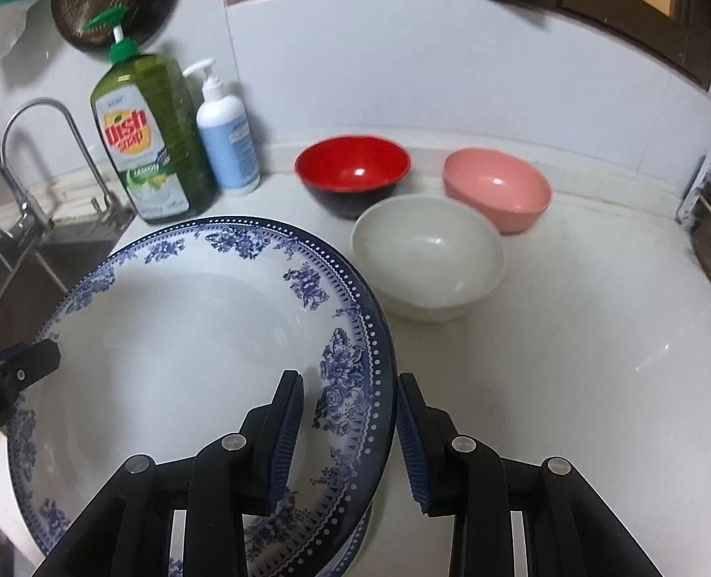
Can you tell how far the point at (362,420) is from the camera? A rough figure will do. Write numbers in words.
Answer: one hundred four millimetres
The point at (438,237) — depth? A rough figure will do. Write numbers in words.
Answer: three hundred three millimetres
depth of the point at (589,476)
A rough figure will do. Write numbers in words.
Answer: one hundred seventy-four millimetres
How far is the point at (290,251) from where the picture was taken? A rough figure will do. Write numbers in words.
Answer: one hundred sixty-six millimetres
